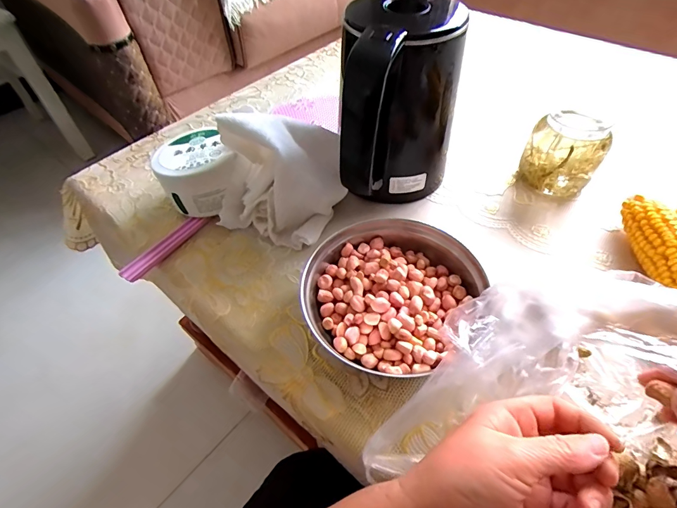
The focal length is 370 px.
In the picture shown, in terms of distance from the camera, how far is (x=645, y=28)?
3.649ft

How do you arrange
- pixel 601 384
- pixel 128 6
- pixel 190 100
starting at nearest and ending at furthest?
1. pixel 601 384
2. pixel 128 6
3. pixel 190 100

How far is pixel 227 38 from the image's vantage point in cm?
106.4

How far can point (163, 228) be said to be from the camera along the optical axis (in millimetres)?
429

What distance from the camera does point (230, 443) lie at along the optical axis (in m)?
0.749

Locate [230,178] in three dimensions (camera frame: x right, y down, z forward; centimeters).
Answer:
(-11.1, -7.7, 38.5)

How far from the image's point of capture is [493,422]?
8.60 inches

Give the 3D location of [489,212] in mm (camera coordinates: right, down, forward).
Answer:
(162, -44, 402)

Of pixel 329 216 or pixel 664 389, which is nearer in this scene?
pixel 664 389

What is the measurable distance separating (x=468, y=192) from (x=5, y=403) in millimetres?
1305

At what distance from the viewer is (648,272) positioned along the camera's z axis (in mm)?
327

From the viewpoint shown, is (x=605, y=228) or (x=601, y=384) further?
(x=605, y=228)

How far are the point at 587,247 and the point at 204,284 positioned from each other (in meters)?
0.375

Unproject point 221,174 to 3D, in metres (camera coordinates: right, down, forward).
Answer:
(-0.118, -0.080, 0.380)

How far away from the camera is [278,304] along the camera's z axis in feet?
1.102

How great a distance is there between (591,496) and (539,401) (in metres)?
0.052

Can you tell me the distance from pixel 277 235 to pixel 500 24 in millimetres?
560

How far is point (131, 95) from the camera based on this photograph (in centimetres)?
94.3

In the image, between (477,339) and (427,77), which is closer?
(477,339)

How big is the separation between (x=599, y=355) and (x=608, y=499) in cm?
12.8

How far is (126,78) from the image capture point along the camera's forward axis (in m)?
0.914

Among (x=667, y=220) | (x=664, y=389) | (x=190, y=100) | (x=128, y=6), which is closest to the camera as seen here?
(x=664, y=389)

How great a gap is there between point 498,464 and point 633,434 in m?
0.138
